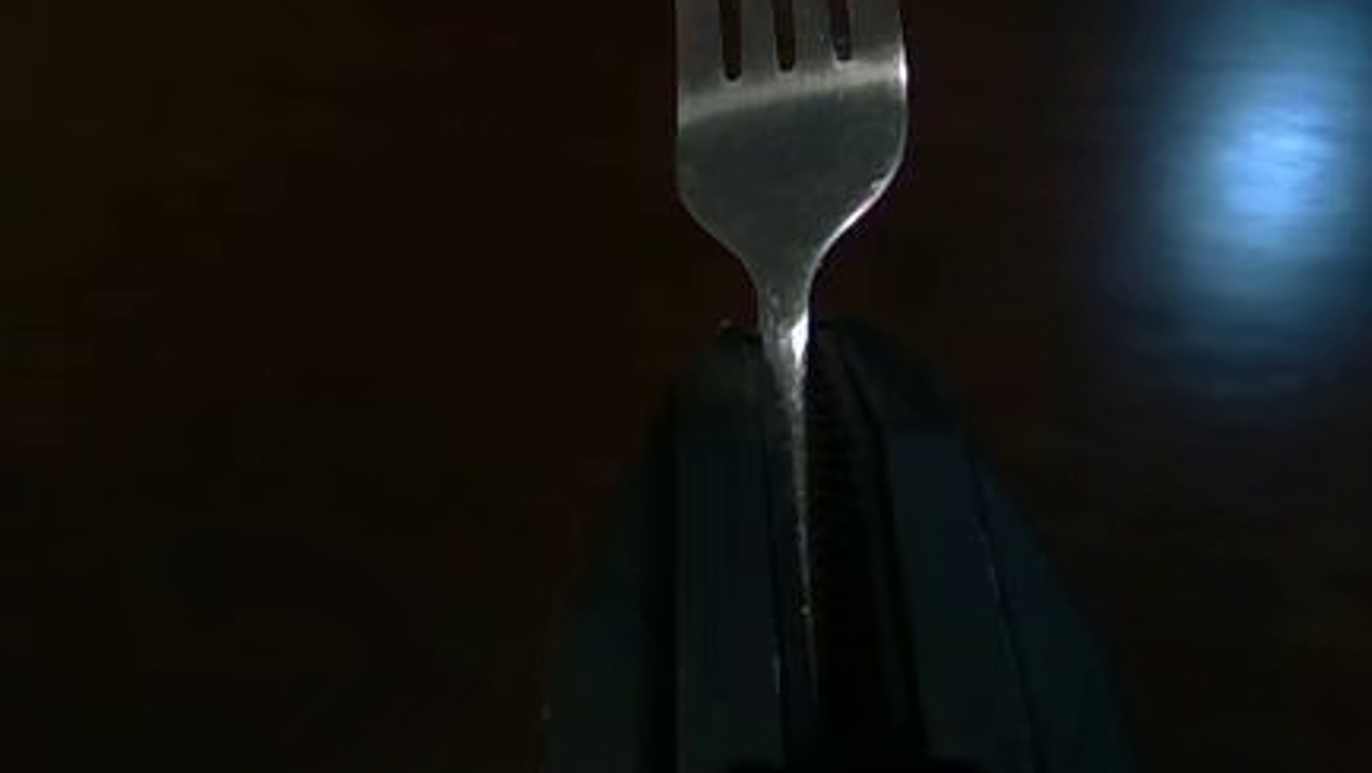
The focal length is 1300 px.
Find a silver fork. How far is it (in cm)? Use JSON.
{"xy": [790, 147], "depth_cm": 12.3}
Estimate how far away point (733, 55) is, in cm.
13.9
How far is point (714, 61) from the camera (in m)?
0.135
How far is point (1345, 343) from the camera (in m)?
0.236
